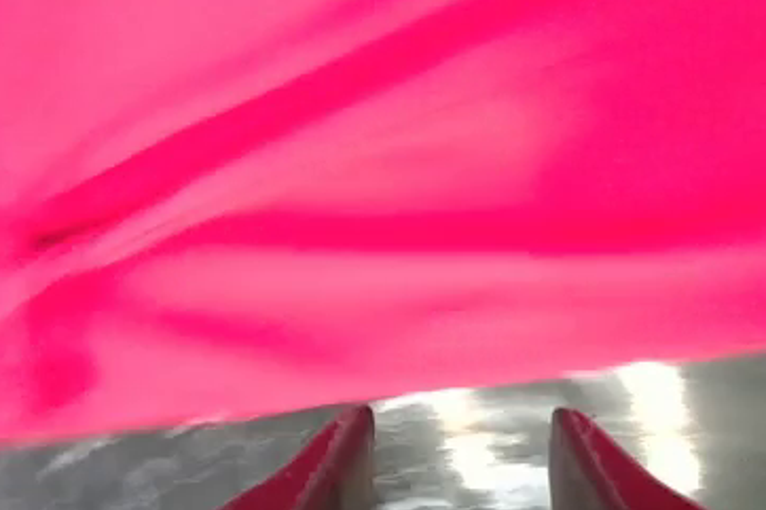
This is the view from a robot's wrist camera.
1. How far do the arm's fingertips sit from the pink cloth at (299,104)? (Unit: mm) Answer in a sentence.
The distance separating the pink cloth at (299,104) from the fingertips is 148 millimetres.
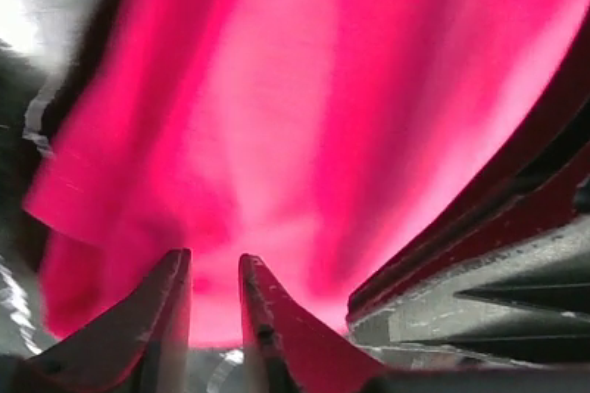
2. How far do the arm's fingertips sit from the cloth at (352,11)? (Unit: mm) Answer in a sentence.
The distance separating the cloth at (352,11) from the fingertips is 80 millimetres.
